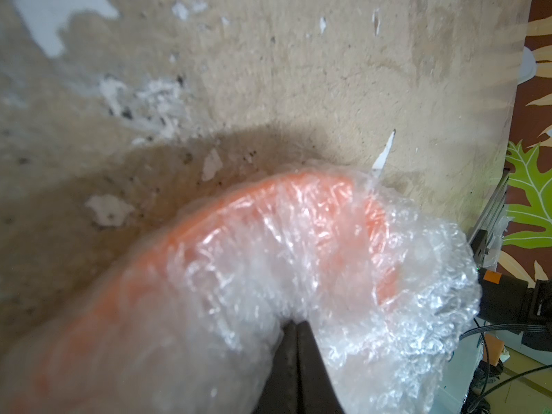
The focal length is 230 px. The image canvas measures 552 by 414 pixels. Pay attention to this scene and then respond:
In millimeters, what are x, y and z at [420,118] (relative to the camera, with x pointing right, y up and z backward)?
(96, 55, -145)

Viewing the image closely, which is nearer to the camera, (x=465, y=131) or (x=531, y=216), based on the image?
(x=465, y=131)

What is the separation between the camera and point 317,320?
0.099 meters

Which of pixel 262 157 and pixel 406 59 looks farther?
pixel 406 59

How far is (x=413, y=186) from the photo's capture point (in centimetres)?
16.0

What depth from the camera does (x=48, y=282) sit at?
5.4 cm

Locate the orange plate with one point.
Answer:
(251, 215)

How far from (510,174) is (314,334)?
1.880ft

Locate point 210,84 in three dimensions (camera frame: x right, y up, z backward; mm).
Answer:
(-17, 31, -64)

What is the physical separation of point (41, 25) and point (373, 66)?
110mm

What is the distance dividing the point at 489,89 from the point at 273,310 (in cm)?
32.4

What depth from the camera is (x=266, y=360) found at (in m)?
0.084

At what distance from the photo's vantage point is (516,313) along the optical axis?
0.256m

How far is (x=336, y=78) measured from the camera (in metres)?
0.091

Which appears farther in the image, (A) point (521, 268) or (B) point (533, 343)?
(A) point (521, 268)

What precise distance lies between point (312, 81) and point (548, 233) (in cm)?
63.4

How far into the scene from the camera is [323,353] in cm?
10.3

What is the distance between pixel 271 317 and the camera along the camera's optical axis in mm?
86
